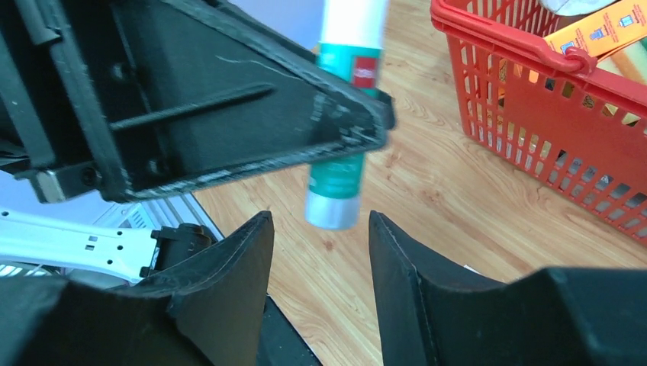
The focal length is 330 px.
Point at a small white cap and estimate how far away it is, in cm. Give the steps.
Location: (331, 213)
Edge pixels: (305, 208), (358, 214)
Apparent span = √((358 - 305)² + (214 - 208)²) = 53 px
True span ≈ 1.8 cm
Depth = focal length × true span / apparent span = 330 × 1.8 / 53 = 11.2 cm
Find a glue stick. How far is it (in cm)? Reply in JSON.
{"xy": [353, 17], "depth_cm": 8.9}
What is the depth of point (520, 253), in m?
0.411
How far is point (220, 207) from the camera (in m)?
0.597
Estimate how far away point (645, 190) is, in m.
0.299
